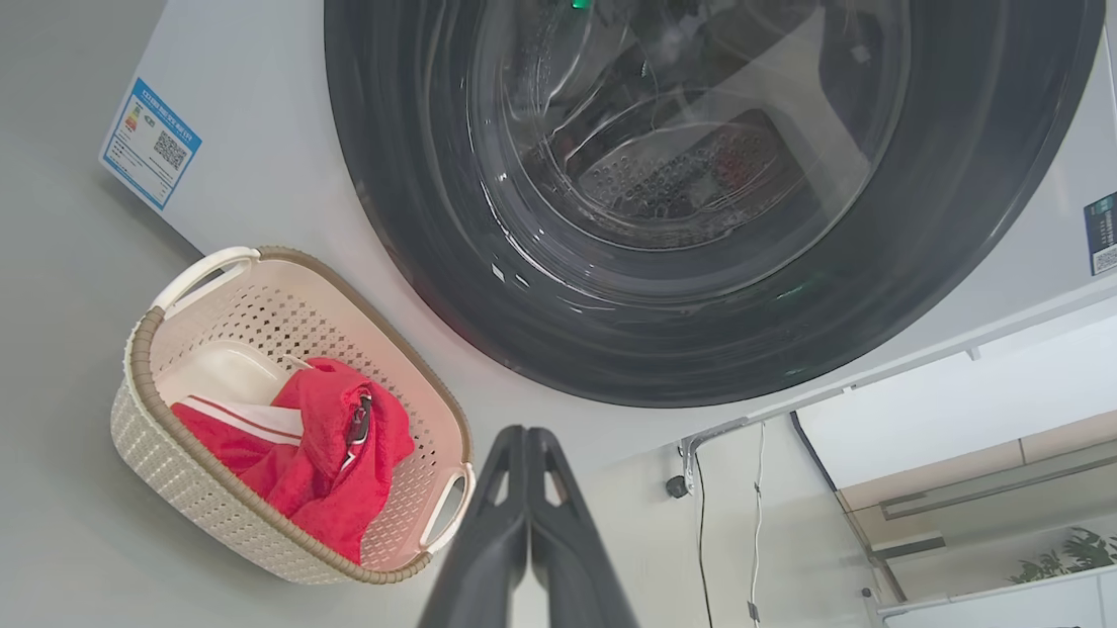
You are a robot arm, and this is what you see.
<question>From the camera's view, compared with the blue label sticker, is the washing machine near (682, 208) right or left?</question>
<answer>Right.</answer>
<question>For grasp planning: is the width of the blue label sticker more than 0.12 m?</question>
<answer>No.</answer>
